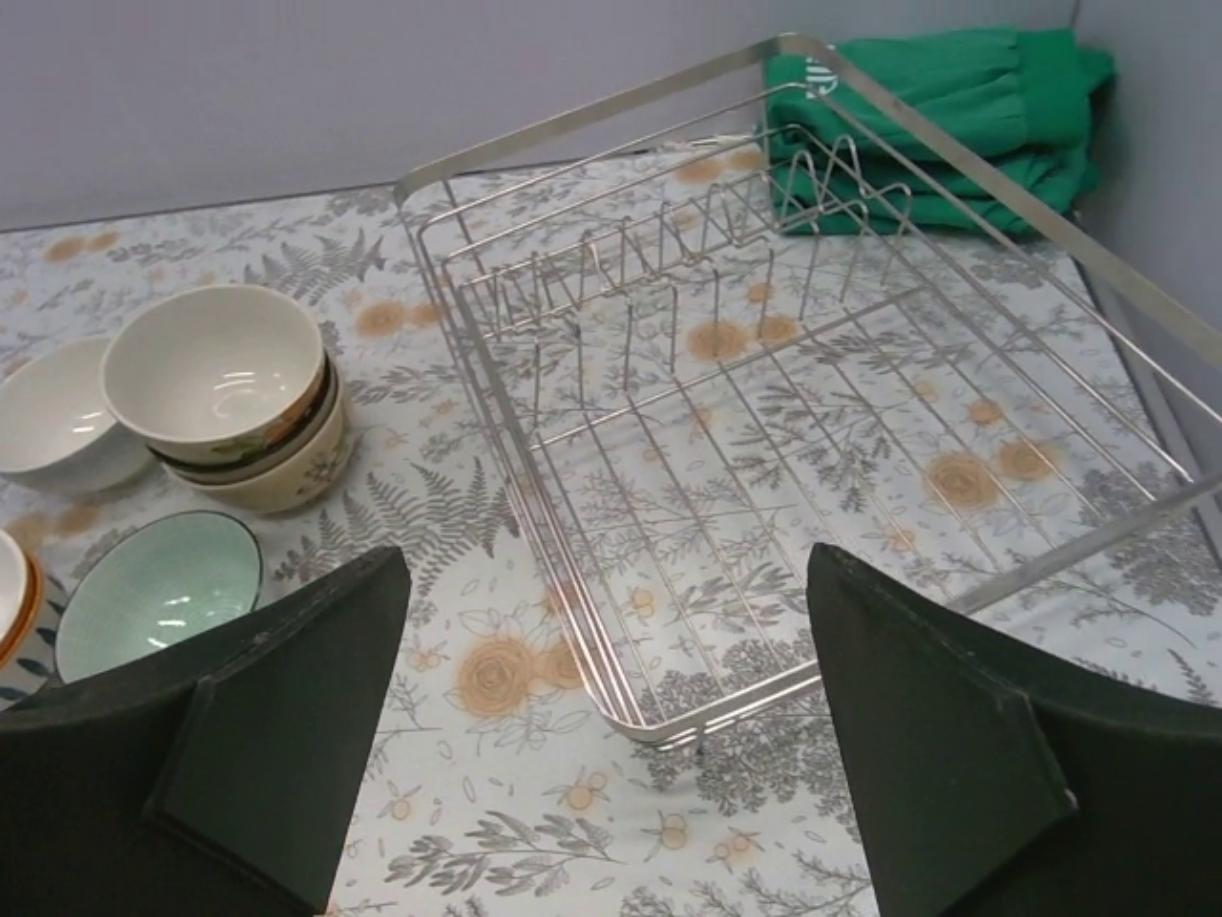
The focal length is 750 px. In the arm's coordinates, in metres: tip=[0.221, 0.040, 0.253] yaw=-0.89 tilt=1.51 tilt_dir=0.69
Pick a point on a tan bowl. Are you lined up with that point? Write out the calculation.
Tan bowl: at (312, 469)
Spot straight below the gripper: (695, 821)
Offset right in the picture ≈ -0.209 m
Offset up in the picture ≈ 0.185 m
Picture right, in the arm's axes = (cos(yaw), sin(yaw)) = (cos(-0.89), sin(-0.89)) = (0.629, -0.777)
Picture up, in the arm's axes = (-sin(yaw), cos(yaw)) = (0.777, 0.629)
Move = offset right × picture right + offset up × picture up = -0.209 × (0.629, -0.777) + 0.185 × (0.777, 0.629) = (0.012, 0.279) m
New position = tip + move = (0.221, 0.040) + (0.012, 0.279) = (0.233, 0.319) m
Distance to move = √(0.012² + 0.279²) = 0.279 m
Lined up (within 0.02 m)? 0.279 ≥ 0.02, so no
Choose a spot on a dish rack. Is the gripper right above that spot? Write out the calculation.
Dish rack: at (697, 383)
Spot straight below the gripper: (695, 821)
Offset right in the picture ≈ 0.018 m
Offset up in the picture ≈ 0.239 m
Picture right, in the arm's axes = (cos(yaw), sin(yaw)) = (cos(-0.89), sin(-0.89)) = (0.629, -0.777)
Picture up, in the arm's axes = (-sin(yaw), cos(yaw)) = (0.777, 0.629)
Move = offset right × picture right + offset up × picture up = 0.018 × (0.629, -0.777) + 0.239 × (0.777, 0.629) = (0.197, 0.136) m
New position = tip + move = (0.221, 0.040) + (0.197, 0.136) = (0.418, 0.176) m
Distance to move = √(0.197² + 0.136²) = 0.239 m
Lined up (within 0.02 m)? 0.239 ≥ 0.02, so no
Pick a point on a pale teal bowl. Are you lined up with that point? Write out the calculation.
Pale teal bowl: at (184, 574)
Spot straight below the gripper: (695, 821)
Offset right in the picture ≈ -0.281 m
Offset up in the picture ≈ 0.128 m
Picture right, in the arm's axes = (cos(yaw), sin(yaw)) = (cos(-0.89), sin(-0.89)) = (0.629, -0.777)
Picture up, in the arm's axes = (-sin(yaw), cos(yaw)) = (0.777, 0.629)
Move = offset right × picture right + offset up × picture up = -0.281 × (0.629, -0.777) + 0.128 × (0.777, 0.629) = (-0.077, 0.299) m
New position = tip + move = (0.221, 0.040) + (-0.077, 0.299) = (0.144, 0.339) m
Distance to move = √((-0.077)² + 0.299²) = 0.309 m
Lined up (within 0.02 m)? 0.309 ≥ 0.02, so no
